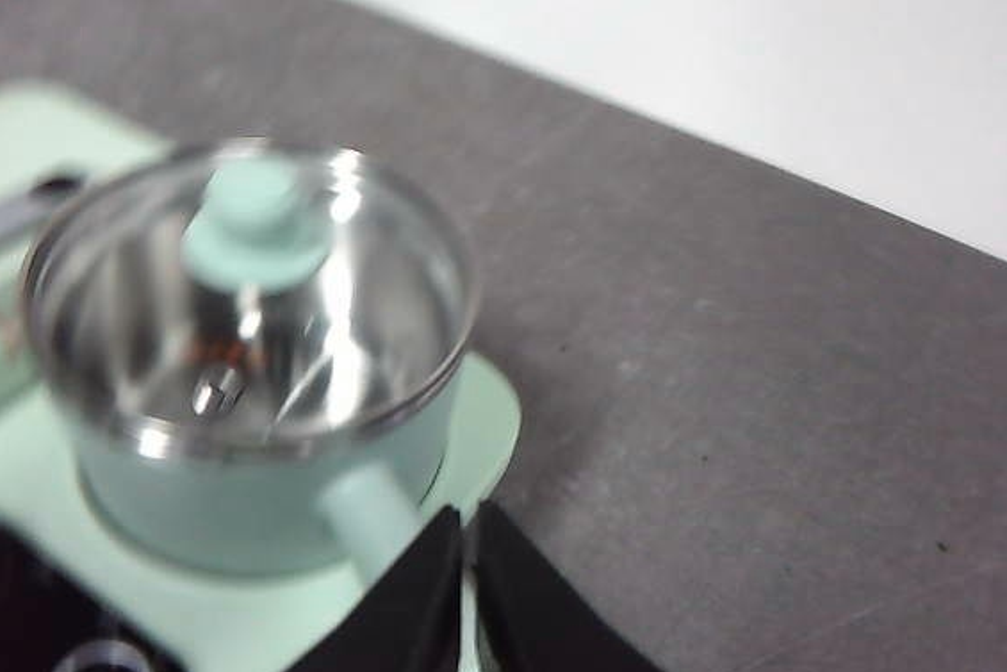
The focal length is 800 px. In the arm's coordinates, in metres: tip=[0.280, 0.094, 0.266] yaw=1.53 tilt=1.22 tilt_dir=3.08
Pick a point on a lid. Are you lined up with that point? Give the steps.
Lid: pixel (250, 295)
Spot straight below the gripper: below the picture
Gap right in the picture: about -0.072 m
Gap up in the picture: about 0.153 m
Picture right, in the arm's axes = (cos(yaw), sin(yaw)) = (cos(1.53), sin(1.53)) = (0.041, 0.999)
Picture up, in the arm's axes = (-sin(yaw), cos(yaw)) = (-0.999, 0.041)
Move = gap right * picture right + gap up * picture up = -0.072 * (0.041, 0.999) + 0.153 * (-0.999, 0.041) = (-0.156, -0.066) m
Target = tip + move = (0.280, 0.094) + (-0.156, -0.066) = (0.124, 0.028) m
Length of the move = sqrt((-0.156)^2 + (-0.066)^2) = 0.169 m
Lined up (within 0.02 m)? 0.169 >= 0.02, so no
